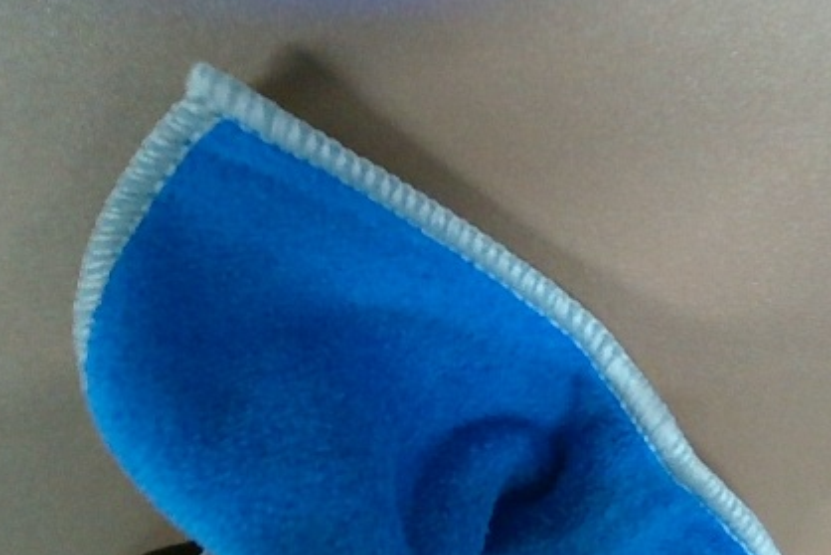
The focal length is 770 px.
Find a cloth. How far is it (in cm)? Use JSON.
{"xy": [358, 400], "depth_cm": 13.2}
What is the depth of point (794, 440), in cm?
16.6
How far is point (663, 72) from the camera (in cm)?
12.6
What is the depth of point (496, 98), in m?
0.13
